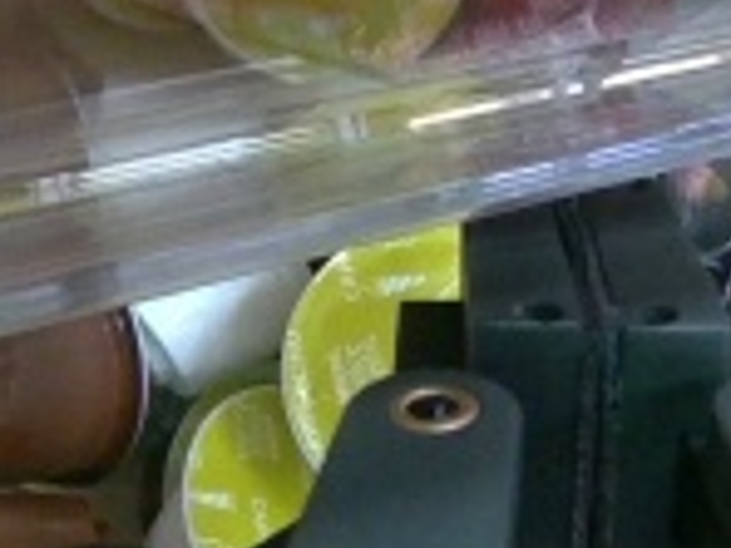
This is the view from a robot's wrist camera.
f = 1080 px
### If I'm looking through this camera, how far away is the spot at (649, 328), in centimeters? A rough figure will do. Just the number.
8

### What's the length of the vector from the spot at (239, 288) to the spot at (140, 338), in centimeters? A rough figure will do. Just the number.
2

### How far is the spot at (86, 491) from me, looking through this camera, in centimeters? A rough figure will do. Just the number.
19

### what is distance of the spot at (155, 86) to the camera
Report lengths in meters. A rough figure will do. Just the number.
0.15

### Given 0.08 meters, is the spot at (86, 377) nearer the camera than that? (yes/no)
no

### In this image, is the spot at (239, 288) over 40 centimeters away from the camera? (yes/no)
no

